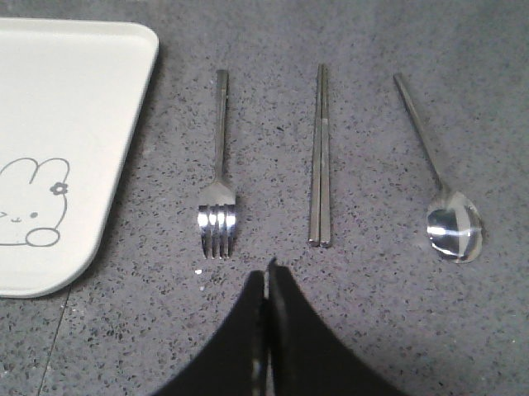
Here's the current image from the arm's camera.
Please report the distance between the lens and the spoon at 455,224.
roughly 266 mm

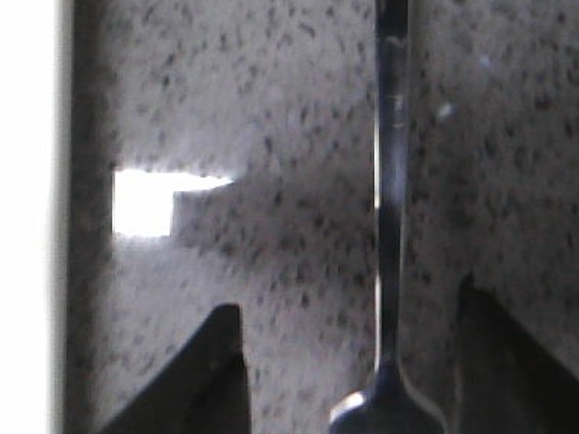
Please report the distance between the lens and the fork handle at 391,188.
roughly 153 mm

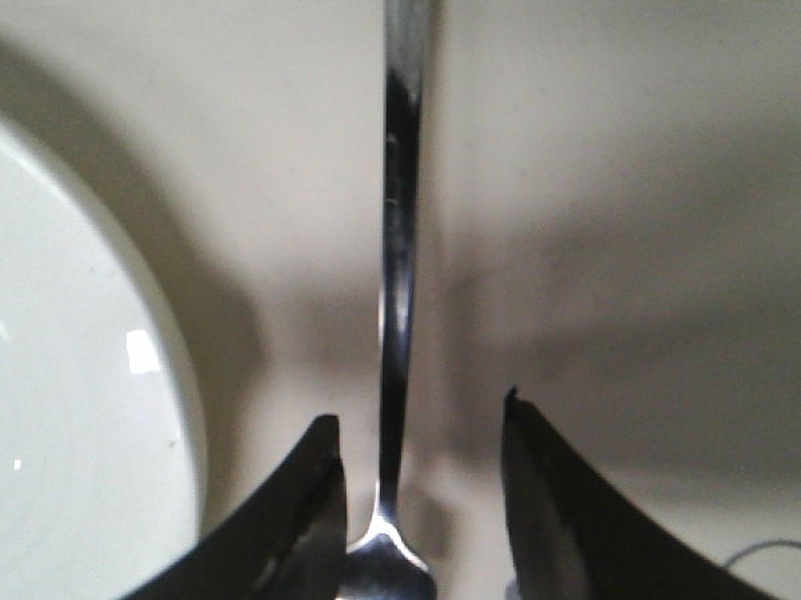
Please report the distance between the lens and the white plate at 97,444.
roughly 156 mm

